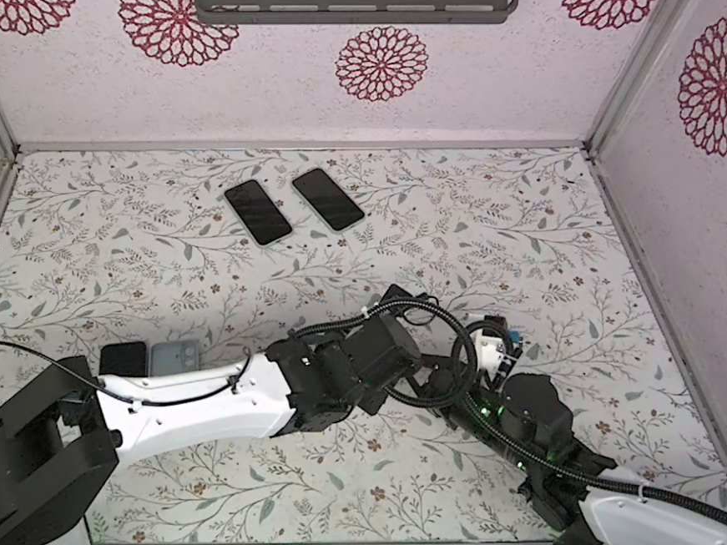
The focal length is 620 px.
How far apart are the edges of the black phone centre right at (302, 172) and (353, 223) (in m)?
0.14
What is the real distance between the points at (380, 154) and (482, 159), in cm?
20.2
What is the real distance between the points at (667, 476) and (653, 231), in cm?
45.3
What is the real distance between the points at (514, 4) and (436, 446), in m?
0.65
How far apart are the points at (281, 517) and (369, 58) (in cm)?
77.1
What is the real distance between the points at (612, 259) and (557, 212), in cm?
12.1
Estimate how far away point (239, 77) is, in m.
1.16
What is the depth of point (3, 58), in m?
1.11
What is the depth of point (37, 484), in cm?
43.7
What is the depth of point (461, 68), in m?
1.16
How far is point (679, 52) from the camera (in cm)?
104.8
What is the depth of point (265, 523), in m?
0.81
